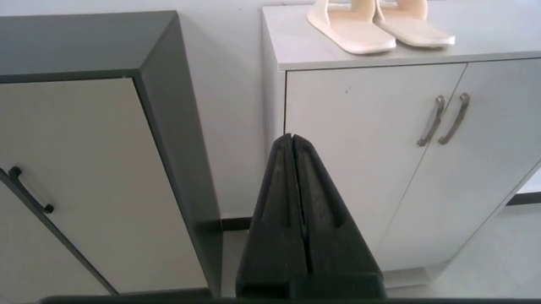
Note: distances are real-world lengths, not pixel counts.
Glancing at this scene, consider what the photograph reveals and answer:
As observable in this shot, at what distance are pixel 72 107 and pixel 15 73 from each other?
0.079m

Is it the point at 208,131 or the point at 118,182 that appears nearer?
the point at 118,182

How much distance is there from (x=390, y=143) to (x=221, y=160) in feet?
1.765

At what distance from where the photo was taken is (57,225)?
58.0 centimetres

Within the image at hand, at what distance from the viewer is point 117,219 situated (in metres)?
0.602

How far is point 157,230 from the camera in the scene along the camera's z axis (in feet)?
2.144

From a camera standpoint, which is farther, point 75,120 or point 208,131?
point 208,131

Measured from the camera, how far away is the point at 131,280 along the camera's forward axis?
76.6cm

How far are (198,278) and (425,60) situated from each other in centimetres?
78.5

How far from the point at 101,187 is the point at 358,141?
20.99 inches

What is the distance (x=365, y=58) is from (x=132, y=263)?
0.733 m

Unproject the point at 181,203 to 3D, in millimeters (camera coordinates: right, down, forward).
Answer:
(-196, 107, 613)

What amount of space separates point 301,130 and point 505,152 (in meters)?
0.502

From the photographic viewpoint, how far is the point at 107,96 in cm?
43.2

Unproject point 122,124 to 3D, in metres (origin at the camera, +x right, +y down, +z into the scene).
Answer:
(-0.249, -0.053, 0.467)

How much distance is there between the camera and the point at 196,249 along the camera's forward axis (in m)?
0.727

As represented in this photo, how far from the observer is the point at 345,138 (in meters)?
0.583

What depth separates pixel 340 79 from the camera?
1.623 ft

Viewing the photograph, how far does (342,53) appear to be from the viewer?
485 mm

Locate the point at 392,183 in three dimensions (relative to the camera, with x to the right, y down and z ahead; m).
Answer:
(0.311, 0.070, 0.700)
